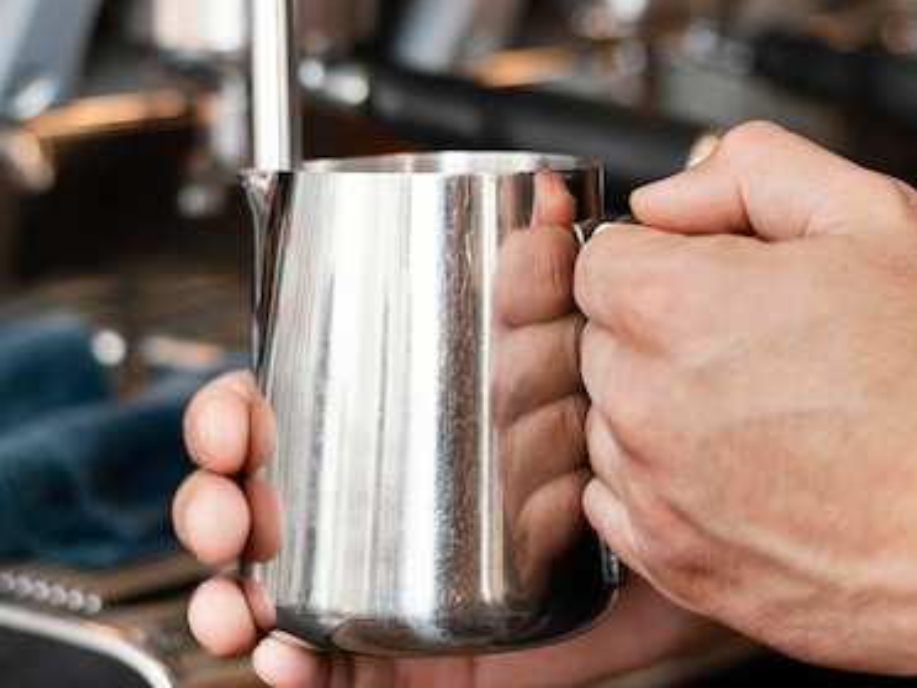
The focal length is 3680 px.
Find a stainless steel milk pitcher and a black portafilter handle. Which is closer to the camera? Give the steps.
Stainless steel milk pitcher: pixel (420, 405), depth ≈ 77.3 cm
Black portafilter handle: pixel (509, 117), depth ≈ 113.0 cm
Comparison: 77.3 < 113.0
Answer: stainless steel milk pitcher
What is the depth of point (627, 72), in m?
1.474
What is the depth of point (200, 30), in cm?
116.3
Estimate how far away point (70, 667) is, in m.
0.978
